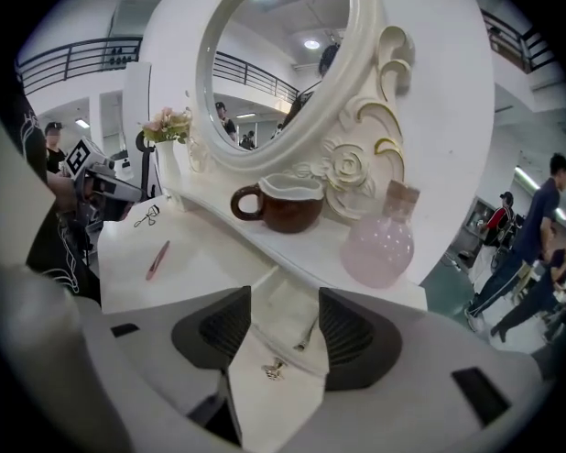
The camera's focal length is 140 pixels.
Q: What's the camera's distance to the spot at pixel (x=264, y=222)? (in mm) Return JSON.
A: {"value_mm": 225}
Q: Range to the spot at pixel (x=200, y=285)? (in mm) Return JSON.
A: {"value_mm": 212}
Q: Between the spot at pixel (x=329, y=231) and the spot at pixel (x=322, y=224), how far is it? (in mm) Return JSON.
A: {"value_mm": 22}
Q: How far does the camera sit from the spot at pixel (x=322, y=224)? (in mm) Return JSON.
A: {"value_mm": 231}
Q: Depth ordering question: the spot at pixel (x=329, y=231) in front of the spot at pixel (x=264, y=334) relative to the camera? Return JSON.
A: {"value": false}
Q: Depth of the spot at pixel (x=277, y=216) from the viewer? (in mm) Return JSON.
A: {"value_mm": 183}
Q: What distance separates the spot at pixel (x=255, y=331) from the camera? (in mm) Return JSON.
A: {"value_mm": 156}
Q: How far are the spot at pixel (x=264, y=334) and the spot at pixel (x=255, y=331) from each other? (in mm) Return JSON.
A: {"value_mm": 14}
